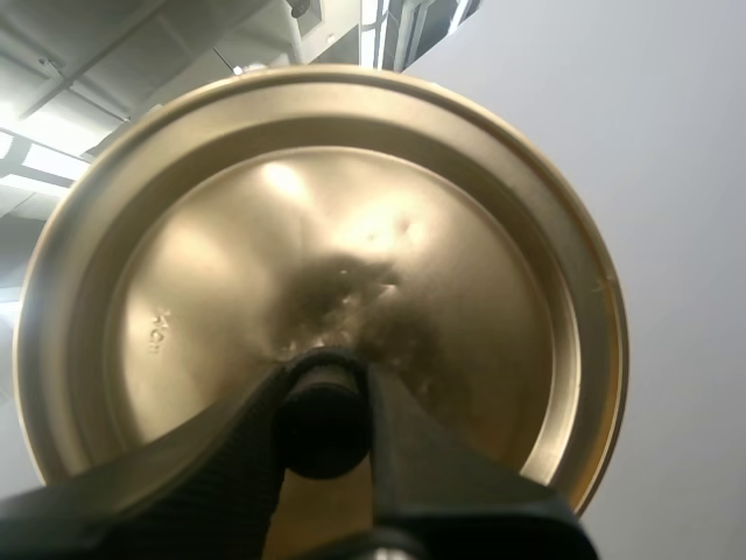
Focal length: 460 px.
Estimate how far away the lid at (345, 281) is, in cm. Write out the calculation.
Physical span ≈ 19.1 cm
Edge pixels: (32, 265), (620, 296)
Apparent span = √((620 - 32)² + (296 - 265)²) = 589 px
Distance = focal length × physical span / apparent span = 460 × 19.1 / 589 = 14.9 cm
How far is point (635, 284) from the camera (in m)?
0.419
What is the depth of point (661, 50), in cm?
40.2
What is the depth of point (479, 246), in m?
0.157
